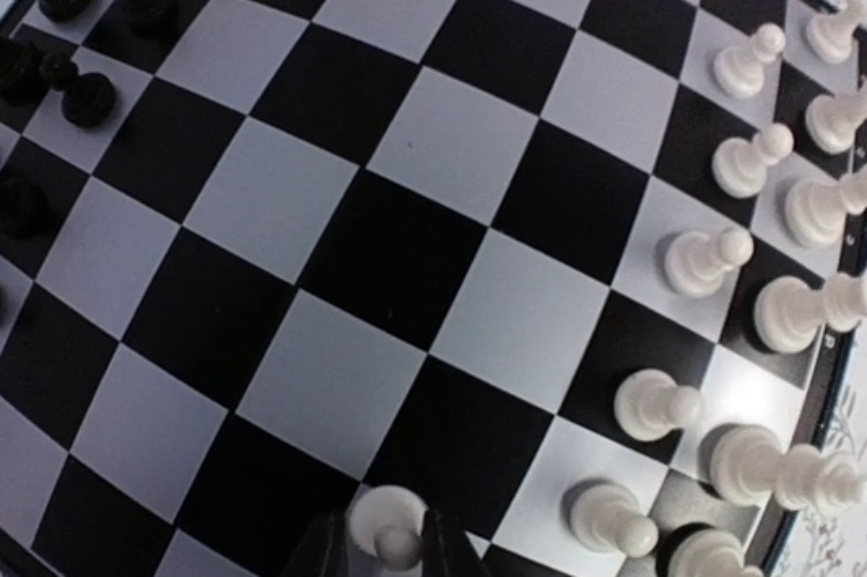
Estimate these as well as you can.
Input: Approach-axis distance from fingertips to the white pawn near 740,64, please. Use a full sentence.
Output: Along the tool axis, the white pawn near 740,64 sits beyond the tool tip by 7.3 cm.
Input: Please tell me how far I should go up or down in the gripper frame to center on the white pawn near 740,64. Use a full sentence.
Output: The up/down offset of the white pawn near 740,64 from the tool axis, in the gripper's own frame, is 8.1 cm up.
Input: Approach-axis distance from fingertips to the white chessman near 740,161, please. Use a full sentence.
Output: Along the tool axis, the white chessman near 740,161 sits beyond the tool tip by 5.6 cm.
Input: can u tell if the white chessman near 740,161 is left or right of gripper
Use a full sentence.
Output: To reach the white chessman near 740,161, the hand has to go right.
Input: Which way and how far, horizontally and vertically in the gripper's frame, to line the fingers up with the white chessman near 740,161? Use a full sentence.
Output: To line the gripper up with the white chessman near 740,161 in its own frame, it should move 8.9 cm right and 5.7 cm up.
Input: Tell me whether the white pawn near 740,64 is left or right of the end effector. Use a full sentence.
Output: The white pawn near 740,64 lies to the gripper's right.
